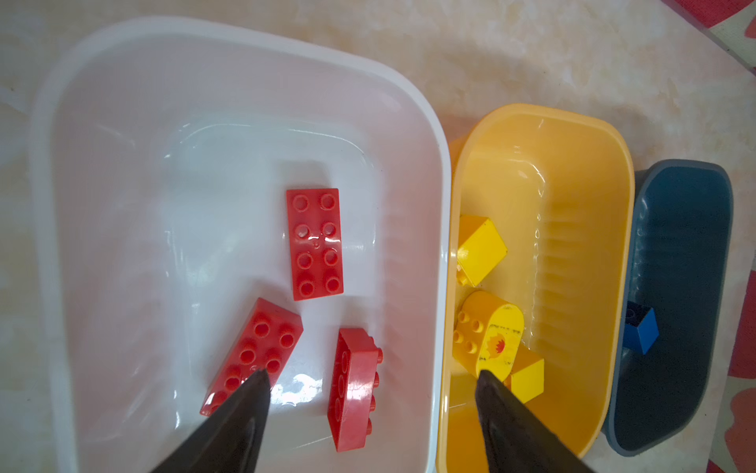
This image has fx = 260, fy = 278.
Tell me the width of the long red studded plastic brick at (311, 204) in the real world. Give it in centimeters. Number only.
3.1

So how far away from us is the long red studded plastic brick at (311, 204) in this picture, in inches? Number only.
6.3

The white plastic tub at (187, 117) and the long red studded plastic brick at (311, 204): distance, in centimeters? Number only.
8.0

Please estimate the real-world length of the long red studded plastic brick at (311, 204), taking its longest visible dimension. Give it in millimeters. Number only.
63

